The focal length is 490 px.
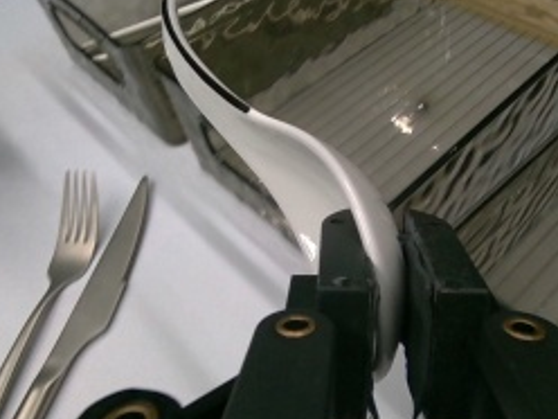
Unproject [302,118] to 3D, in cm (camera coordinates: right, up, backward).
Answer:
(1.6, 6.0, -32.2)

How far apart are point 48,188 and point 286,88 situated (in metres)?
0.17

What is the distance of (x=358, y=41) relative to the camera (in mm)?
360

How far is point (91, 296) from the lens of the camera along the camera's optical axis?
26.2 centimetres

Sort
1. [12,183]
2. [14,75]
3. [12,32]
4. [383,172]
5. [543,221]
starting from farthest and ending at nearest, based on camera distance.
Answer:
1. [12,32]
2. [14,75]
3. [12,183]
4. [383,172]
5. [543,221]

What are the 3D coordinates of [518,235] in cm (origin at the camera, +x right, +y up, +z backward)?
(11.8, -1.3, -22.9)

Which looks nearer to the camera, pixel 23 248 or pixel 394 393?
pixel 394 393

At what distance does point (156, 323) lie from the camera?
248 millimetres

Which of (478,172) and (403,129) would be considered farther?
(403,129)

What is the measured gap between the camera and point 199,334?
9.46 inches

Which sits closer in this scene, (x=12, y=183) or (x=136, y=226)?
(x=136, y=226)

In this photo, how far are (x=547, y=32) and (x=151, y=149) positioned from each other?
28.4cm

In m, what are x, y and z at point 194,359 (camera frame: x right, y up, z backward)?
(-0.038, -0.070, -0.233)

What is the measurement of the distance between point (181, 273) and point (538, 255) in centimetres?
18.3

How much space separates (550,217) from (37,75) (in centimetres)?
37.9

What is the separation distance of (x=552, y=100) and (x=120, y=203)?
0.25 m

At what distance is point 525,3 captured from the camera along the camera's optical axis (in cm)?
33.3

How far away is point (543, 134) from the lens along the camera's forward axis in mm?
257

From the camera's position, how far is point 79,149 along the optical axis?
33.9 cm

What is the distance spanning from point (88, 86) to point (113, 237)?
153 millimetres

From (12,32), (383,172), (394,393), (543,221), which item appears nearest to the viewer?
(394,393)

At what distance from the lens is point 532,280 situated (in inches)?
8.78

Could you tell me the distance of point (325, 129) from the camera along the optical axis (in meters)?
0.31
